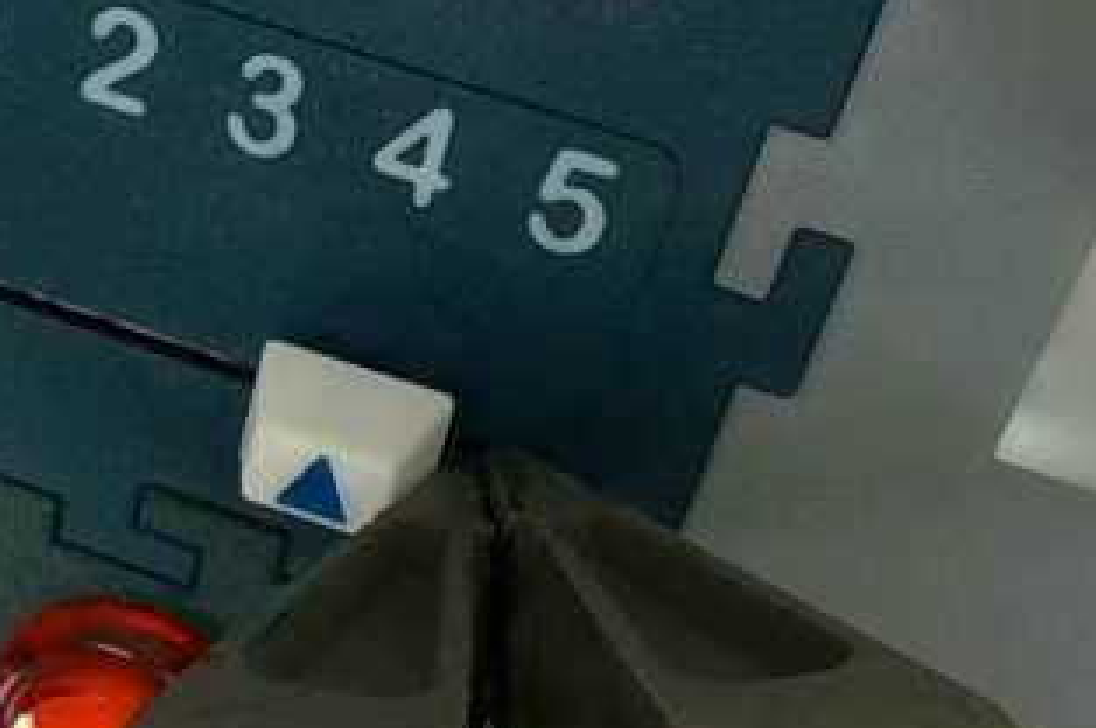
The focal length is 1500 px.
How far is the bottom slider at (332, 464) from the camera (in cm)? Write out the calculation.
True size ≈ 1.5 cm
Endpoints: (315, 518), (363, 368)
Apparent size = √((363 - 315)² + (518 - 368)²) = 157 px
Depth = focal length × true size / apparent size = 1500 × 1.5 / 157 = 14.3 cm
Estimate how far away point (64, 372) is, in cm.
15.5
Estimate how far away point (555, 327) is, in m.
0.143
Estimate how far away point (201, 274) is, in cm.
14.8
